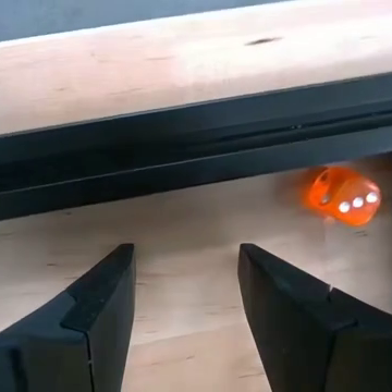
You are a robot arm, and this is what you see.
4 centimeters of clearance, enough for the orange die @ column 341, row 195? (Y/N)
Y
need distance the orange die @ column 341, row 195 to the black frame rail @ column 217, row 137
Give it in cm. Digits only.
3.8
